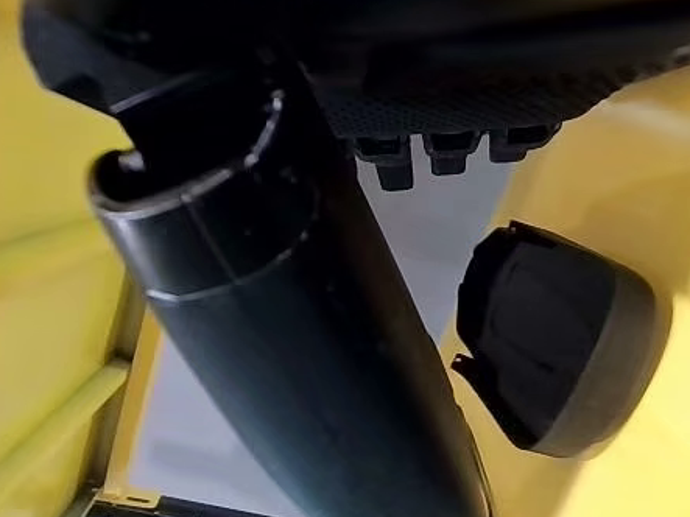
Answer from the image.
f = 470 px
Prompt: Need depth of the surface at (620, 67) from the camera.
A: 10.6 cm B: 6.0 cm C: 3.3 cm
Response: B

Prompt: Tell me how far into the scene the surface at (228, 376) sits, measured from the camera.
A: 10.8 cm B: 2.1 cm C: 3.6 cm D: 6.2 cm
Response: D

Prompt: does the surface at (393, 293) sit further than 12 cm away from the lens
A: No B: Yes
Response: A

Prompt: how far apart the surface at (228, 376) and the surface at (620, 67)
A: 6.5 cm B: 2.8 cm C: 9.8 cm D: 4.2 cm
Response: A

Prompt: Can you estimate how far the surface at (268, 365) is from the surface at (416, 509)?
A: 1.8 cm B: 3.7 cm
Response: B

Prompt: Determine whether the surface at (416, 509) is located at a distance greater than 16 cm from the camera.
A: No B: Yes
Response: A

Prompt: In this picture, how far from the camera is the surface at (407, 410)?
A: 6.7 cm B: 4.5 cm C: 3.0 cm D: 10.0 cm
Response: A

Prompt: How far off is the surface at (341, 471) from the surface at (407, 410)?
Response: 1.3 cm

